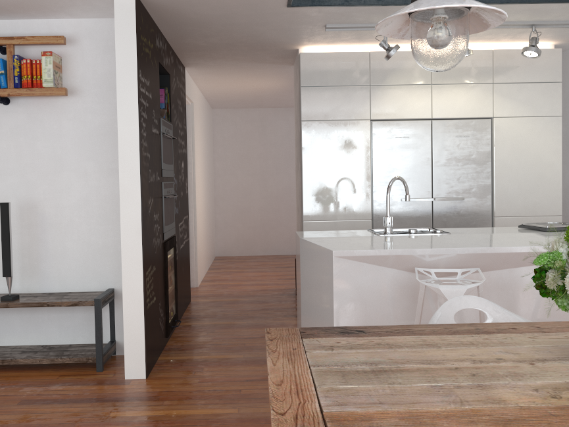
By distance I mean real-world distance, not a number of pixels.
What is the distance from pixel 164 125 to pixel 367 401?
359 centimetres

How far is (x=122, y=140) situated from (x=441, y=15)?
8.51ft

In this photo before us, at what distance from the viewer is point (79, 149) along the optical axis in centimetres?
428

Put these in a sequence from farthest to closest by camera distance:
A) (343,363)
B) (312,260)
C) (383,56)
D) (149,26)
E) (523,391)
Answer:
(383,56), (149,26), (312,260), (343,363), (523,391)

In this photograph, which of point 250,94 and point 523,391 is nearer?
point 523,391

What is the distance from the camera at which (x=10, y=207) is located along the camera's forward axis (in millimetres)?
4043

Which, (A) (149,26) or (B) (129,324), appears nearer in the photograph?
(B) (129,324)

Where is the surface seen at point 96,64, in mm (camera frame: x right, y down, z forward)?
(-1388, -1097, 4248)

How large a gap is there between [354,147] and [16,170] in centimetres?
285

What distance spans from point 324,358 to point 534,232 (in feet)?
8.81

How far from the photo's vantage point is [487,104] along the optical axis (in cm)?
536

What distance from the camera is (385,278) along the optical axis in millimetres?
3526

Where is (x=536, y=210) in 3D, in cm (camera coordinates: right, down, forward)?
(232, -3, 544)

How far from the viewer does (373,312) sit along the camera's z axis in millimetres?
3521

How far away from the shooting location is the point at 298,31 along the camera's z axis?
15.7 ft

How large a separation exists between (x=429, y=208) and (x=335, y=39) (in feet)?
5.75

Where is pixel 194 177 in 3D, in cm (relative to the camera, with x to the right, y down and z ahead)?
(-109, -44, 705)

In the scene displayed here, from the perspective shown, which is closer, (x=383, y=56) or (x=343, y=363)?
(x=343, y=363)

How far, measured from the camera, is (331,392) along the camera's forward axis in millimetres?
1553

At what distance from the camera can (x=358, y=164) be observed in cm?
535

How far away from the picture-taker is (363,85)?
5.33 metres

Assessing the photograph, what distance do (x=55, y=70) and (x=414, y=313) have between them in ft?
9.73

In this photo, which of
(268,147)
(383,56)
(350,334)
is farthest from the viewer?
(268,147)
